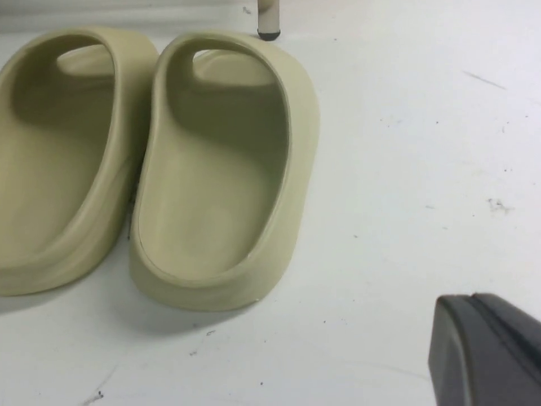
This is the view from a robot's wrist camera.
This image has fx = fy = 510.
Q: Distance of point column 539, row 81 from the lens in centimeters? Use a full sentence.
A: The distance between the lens and point column 539, row 81 is 38.7 cm.
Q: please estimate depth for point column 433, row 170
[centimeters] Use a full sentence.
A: The scene depth at point column 433, row 170 is 32.2 cm.
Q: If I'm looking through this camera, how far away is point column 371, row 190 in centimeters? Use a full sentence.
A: The image puts point column 371, row 190 at a depth of 31.2 cm.
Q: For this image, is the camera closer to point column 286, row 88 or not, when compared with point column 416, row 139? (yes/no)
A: yes
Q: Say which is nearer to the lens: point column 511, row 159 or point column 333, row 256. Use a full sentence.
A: Checking point column 511, row 159 against point column 333, row 256, the one with less depth is point column 333, row 256.
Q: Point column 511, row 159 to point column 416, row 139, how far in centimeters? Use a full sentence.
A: From point column 511, row 159 to point column 416, row 139 it is 5.9 cm.
